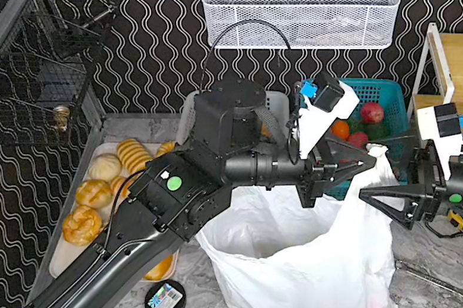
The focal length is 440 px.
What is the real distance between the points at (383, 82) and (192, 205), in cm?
84.9
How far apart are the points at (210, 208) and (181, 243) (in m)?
0.047
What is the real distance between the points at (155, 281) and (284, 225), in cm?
30.4
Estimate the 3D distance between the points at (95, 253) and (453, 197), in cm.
42.7
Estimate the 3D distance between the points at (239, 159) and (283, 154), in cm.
5.1
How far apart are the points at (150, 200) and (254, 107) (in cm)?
13.9
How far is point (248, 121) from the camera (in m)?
0.450
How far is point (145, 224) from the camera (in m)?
0.430
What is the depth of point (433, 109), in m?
0.535
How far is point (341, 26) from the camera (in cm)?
97.7
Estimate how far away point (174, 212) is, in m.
0.429
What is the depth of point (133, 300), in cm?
90.2
